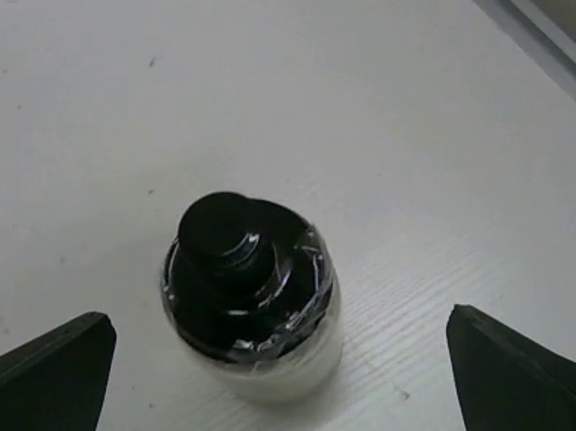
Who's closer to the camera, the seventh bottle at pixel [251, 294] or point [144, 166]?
seventh bottle at pixel [251, 294]

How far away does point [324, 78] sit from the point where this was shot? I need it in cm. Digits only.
35.5

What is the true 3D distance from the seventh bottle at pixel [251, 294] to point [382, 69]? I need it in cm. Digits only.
21.9

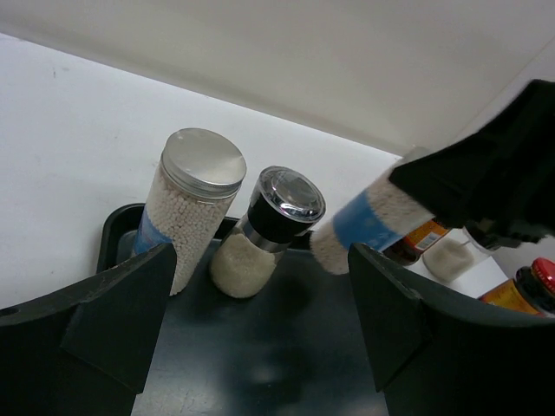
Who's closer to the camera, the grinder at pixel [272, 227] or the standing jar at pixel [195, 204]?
standing jar

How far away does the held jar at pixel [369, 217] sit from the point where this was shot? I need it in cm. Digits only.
30.3

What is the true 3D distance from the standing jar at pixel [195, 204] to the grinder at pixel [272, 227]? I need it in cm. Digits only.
7.2

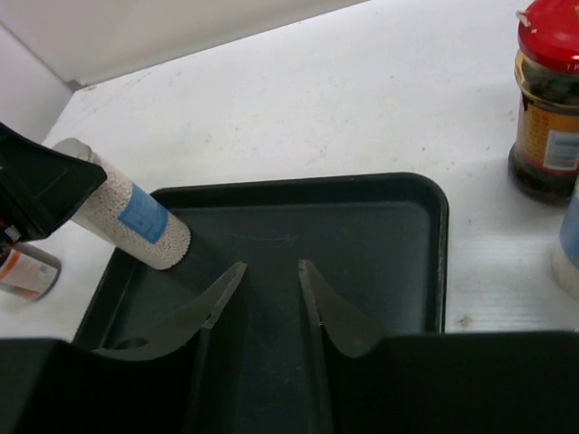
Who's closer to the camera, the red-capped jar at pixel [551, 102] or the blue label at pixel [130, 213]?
red-capped jar

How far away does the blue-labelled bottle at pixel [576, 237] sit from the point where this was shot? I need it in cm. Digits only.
20.0

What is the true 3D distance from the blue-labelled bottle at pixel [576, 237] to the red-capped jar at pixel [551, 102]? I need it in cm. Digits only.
7.3

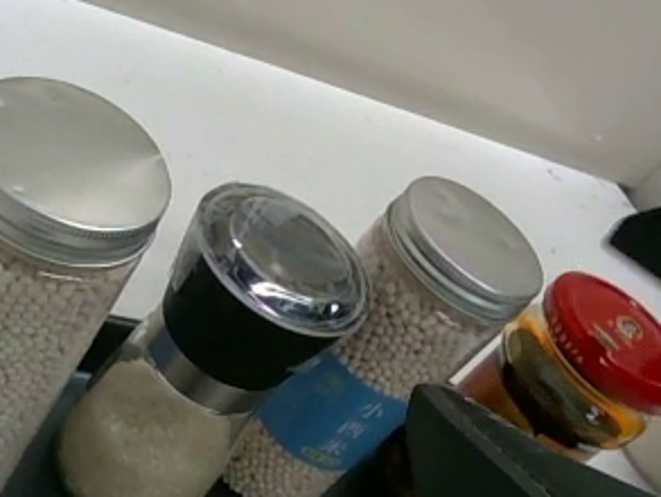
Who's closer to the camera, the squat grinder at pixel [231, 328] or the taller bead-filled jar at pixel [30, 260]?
taller bead-filled jar

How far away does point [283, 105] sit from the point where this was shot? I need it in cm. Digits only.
64.5

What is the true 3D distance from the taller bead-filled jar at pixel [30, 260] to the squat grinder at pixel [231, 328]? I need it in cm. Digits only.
7.1

